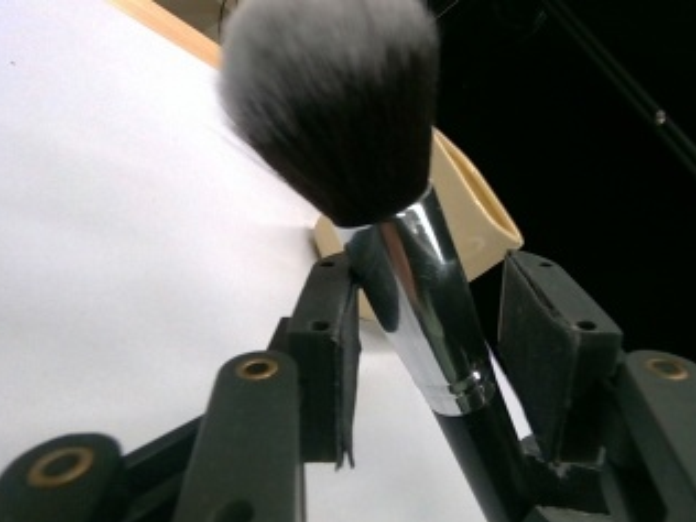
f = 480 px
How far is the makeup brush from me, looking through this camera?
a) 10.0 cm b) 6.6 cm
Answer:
b)
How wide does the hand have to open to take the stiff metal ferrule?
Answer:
1.7 cm
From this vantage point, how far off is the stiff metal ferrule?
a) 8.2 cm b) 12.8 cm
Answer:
a)
